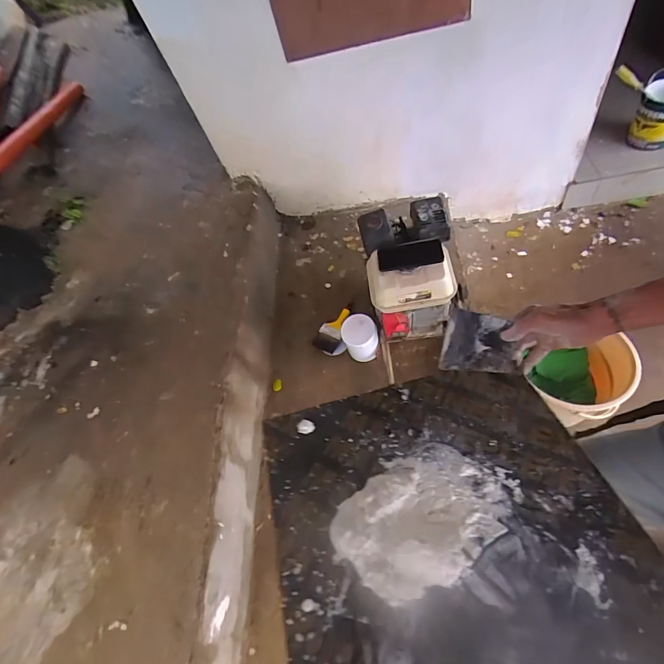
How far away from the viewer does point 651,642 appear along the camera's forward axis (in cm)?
34.0

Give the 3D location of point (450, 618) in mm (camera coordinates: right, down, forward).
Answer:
(119, 286, 374)

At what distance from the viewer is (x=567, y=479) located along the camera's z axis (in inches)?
17.63

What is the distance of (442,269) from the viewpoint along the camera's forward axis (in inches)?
39.54

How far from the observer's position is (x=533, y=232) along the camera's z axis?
5.604 feet

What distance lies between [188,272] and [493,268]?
1.272 metres

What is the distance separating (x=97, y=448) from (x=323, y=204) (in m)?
1.311

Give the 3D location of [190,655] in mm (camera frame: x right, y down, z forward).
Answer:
(-301, 689, 796)

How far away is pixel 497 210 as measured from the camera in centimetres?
179.1

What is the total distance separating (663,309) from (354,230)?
1382mm

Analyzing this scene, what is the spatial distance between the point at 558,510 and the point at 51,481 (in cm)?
127.1

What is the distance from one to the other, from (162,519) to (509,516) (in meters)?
0.849

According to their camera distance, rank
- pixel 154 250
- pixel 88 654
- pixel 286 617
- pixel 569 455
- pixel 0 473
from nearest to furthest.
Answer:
1. pixel 286 617
2. pixel 569 455
3. pixel 88 654
4. pixel 0 473
5. pixel 154 250

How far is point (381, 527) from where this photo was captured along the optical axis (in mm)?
424

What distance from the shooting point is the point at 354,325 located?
1.241 metres

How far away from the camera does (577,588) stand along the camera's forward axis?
1.233 feet

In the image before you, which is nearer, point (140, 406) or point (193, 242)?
point (140, 406)

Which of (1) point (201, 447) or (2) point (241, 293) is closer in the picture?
(1) point (201, 447)

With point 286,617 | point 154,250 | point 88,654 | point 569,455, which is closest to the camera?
point 286,617

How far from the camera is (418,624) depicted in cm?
37.5

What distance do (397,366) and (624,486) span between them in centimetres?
81.2

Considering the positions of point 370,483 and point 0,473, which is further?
point 0,473

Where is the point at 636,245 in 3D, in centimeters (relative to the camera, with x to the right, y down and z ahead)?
(126.0, -35.7, 154.8)
